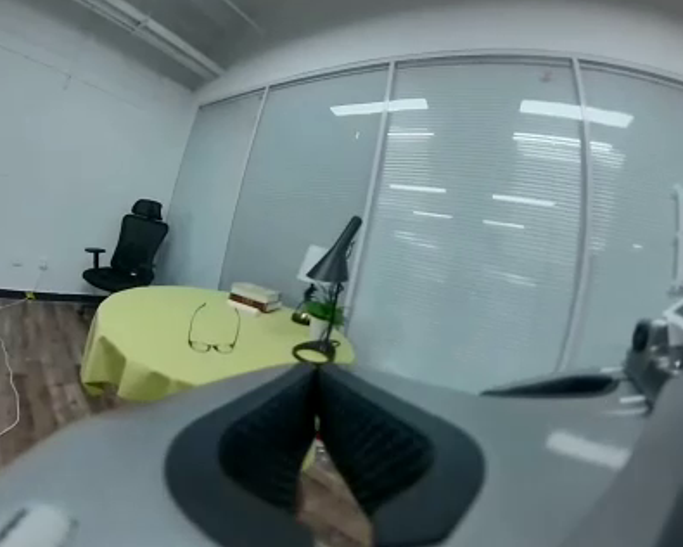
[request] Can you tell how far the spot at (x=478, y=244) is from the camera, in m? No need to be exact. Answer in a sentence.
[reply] The depth of the spot at (x=478, y=244) is 1.2 m.
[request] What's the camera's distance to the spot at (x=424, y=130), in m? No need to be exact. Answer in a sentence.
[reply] The spot at (x=424, y=130) lies at roughly 1.3 m from the camera.
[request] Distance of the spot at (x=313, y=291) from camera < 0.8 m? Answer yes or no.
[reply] no
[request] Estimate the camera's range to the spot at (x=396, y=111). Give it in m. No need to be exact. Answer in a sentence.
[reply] In this image, the depth of the spot at (x=396, y=111) is roughly 1.4 m.
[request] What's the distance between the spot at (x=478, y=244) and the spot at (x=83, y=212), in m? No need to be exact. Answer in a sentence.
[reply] The distance from the spot at (x=478, y=244) to the spot at (x=83, y=212) is 3.2 m.
